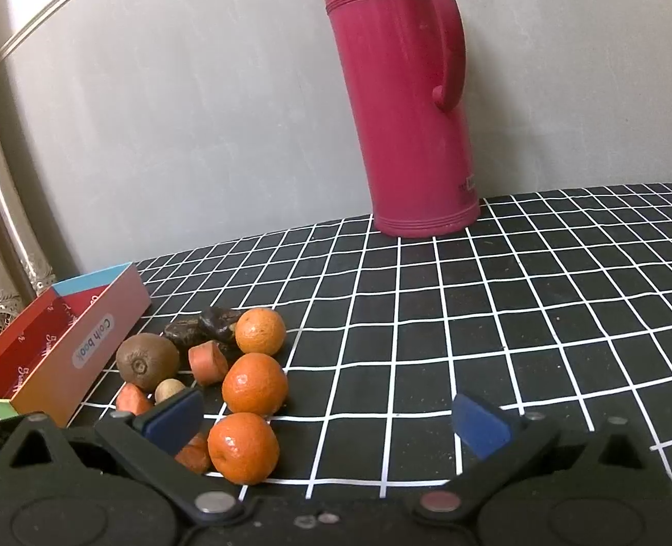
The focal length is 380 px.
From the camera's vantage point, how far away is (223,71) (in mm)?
474

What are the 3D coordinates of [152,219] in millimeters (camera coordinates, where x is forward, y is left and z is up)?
(603, 316, 96)

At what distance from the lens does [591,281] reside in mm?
268

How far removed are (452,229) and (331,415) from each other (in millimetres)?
265

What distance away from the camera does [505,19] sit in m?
0.380

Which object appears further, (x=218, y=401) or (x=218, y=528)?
(x=218, y=401)

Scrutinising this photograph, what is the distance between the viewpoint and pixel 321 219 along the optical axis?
21.83 inches

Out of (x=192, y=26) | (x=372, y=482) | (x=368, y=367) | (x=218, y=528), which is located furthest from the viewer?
(x=192, y=26)

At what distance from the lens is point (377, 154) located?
1.305ft

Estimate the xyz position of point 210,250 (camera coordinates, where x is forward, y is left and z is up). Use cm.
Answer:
(54.2, 18.4, 3.5)

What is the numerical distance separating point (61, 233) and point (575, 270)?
0.873 metres

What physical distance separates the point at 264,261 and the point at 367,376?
249 mm

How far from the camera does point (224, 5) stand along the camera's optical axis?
425mm

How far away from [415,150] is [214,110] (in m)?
0.311

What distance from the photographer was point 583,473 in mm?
52

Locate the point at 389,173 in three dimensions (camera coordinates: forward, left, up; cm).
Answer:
(40.0, -5.8, 10.8)

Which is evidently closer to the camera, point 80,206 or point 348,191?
point 348,191

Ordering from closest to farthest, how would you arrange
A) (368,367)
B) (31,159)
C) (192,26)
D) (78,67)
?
(368,367)
(192,26)
(78,67)
(31,159)

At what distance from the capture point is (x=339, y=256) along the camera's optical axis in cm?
41.5

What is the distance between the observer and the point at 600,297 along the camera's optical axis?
0.808 feet

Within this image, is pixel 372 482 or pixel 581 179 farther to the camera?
pixel 581 179

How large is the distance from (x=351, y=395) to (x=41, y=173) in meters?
0.770

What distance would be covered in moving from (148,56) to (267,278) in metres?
0.413
